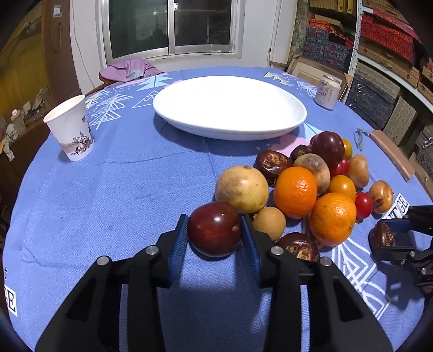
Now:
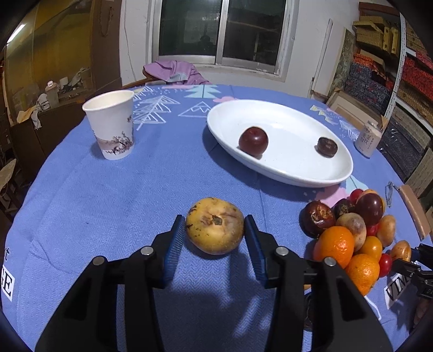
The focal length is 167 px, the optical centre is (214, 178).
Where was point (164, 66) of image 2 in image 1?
[118, 67]
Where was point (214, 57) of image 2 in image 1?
[167, 48]
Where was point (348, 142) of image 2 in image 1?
[307, 98]
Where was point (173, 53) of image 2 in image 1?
[126, 53]
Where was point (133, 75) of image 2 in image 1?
[92, 83]
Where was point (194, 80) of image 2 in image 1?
[149, 74]
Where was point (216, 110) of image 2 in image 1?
[161, 94]
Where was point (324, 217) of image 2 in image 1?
[277, 163]
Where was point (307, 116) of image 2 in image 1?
[258, 81]
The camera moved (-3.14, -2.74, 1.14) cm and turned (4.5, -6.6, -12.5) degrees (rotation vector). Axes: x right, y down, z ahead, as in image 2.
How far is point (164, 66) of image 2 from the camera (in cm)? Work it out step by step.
Same point in image 1: (118, 67)
Lens distortion: too large to triangulate
Estimated depth ~ 84.8 cm
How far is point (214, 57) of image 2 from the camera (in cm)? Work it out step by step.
Same point in image 1: (167, 48)
Lens distortion: too large to triangulate
Estimated depth ~ 113.0 cm
